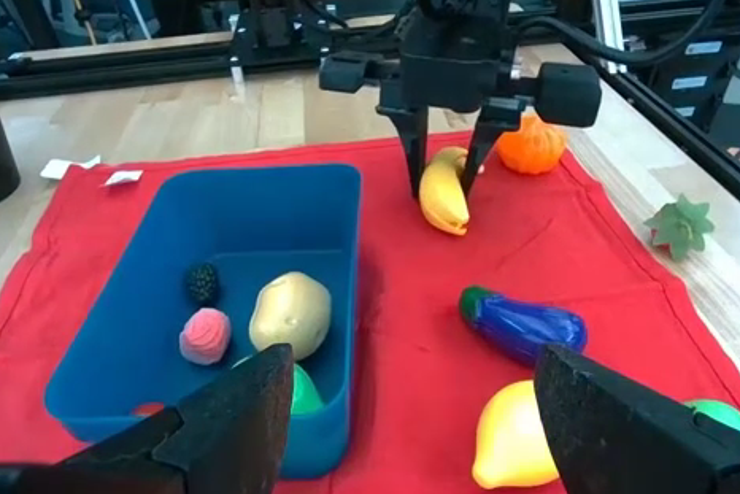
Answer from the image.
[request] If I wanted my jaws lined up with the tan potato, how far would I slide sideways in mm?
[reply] 53 left
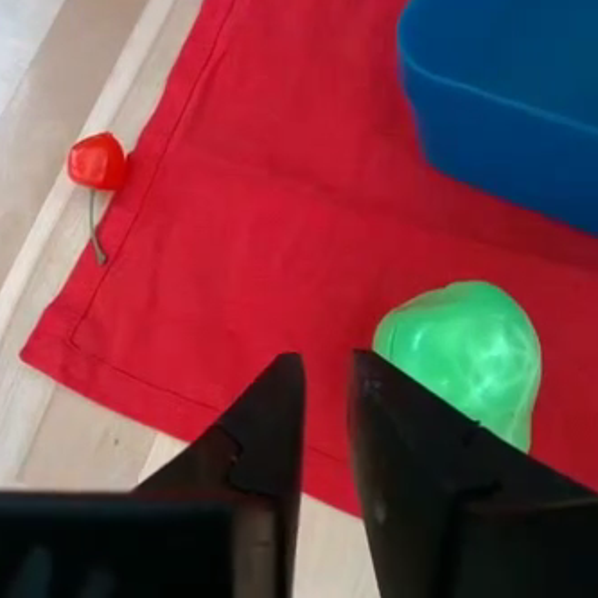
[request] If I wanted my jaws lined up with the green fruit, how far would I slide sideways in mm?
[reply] 46 right
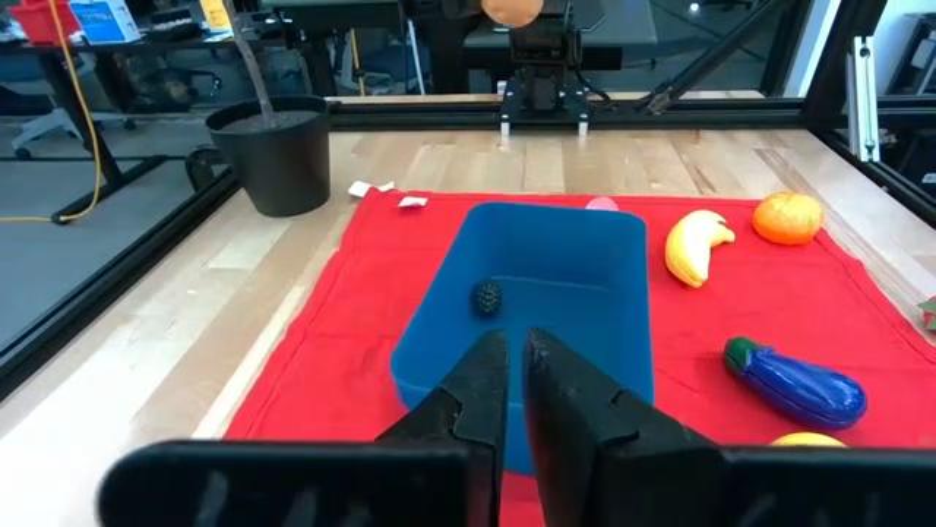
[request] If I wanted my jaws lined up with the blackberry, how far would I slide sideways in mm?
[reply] 1 left
